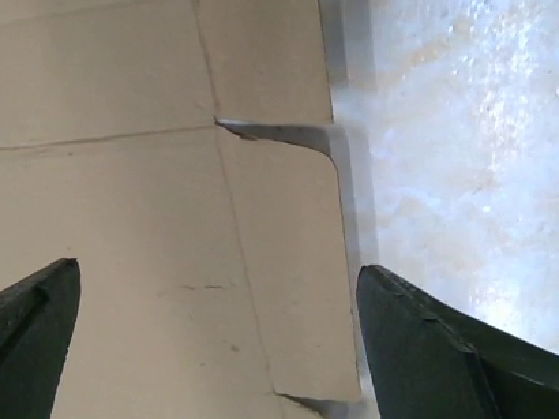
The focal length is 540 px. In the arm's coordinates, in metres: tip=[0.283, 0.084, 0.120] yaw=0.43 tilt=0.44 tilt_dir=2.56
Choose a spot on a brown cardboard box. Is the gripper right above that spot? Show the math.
Brown cardboard box: pixel (14, 73)
Where the gripper would land: (273, 127)
Gap right in the image ≈ -0.130 m
Gap up in the image ≈ 0.016 m
Image right, in the arm's axes = (cos(yaw), sin(yaw)) = (cos(0.43), sin(0.43)) = (0.909, 0.417)
Image up, in the arm's axes = (-sin(yaw), cos(yaw)) = (-0.417, 0.909)
Move = gap right · image right + gap up · image up = -0.130 · (0.909, 0.417) + 0.016 · (-0.417, 0.909) = (-0.125, -0.040) m
Goal = tip + move = (0.283, 0.084) + (-0.125, -0.040) = (0.158, 0.044) m
Distance to move = √((-0.125)² + (-0.040)²) = 0.131 m
Lined up (within 0.02 m)? 0.131 ≥ 0.02, so no
